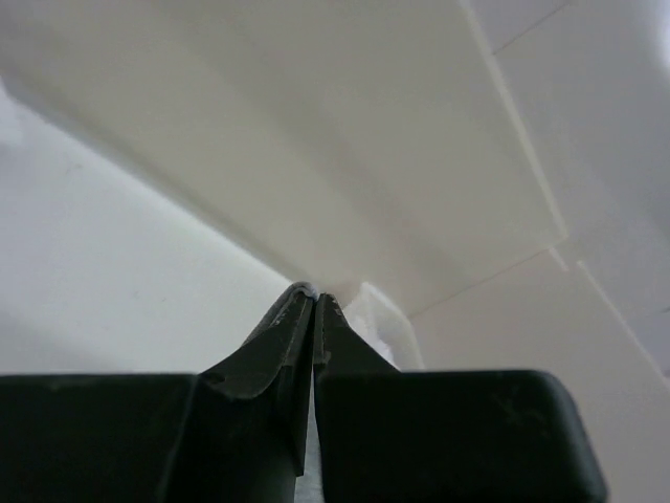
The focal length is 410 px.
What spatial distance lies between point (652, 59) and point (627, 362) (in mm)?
542

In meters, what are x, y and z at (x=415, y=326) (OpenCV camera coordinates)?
(0.238, 0.187, 1.107)

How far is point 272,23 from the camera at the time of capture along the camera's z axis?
1.756 ft

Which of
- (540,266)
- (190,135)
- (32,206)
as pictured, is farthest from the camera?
(540,266)

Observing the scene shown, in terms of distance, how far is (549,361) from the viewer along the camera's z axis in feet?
2.83

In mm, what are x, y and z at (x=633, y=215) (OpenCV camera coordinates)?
(711, -97, 935)

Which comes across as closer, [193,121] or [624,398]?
[193,121]

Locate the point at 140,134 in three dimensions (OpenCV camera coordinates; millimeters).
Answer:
(-290, -191, 631)

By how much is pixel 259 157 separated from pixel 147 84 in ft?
0.65

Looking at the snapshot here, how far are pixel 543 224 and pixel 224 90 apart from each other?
728 millimetres

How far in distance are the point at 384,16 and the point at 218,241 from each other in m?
0.45

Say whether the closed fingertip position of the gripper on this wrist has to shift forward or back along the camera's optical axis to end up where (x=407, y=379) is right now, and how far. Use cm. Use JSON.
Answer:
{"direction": "back", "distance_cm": 11.6}

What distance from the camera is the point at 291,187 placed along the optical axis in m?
0.74

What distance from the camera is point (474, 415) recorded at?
0.105ft

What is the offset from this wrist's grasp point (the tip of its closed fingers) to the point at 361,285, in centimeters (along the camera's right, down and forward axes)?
(8.7, 5.0, 82.2)

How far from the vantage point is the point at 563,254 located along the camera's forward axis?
0.99 m

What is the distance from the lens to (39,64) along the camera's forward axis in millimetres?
540

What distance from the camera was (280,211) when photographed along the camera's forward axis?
30.79 inches

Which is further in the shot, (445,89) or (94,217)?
(445,89)

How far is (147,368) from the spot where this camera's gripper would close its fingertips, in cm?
42.6

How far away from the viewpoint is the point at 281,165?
704mm

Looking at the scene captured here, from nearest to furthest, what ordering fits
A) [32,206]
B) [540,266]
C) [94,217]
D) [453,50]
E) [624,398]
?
[32,206] < [94,217] < [453,50] < [624,398] < [540,266]

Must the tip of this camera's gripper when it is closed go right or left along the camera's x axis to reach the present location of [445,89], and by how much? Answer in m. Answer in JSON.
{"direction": "right", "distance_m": 0.190}

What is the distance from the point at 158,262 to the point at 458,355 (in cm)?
73.1

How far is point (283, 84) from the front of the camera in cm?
59.8

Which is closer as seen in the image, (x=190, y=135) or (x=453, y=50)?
(x=453, y=50)

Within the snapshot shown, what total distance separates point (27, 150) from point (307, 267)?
21.68 inches
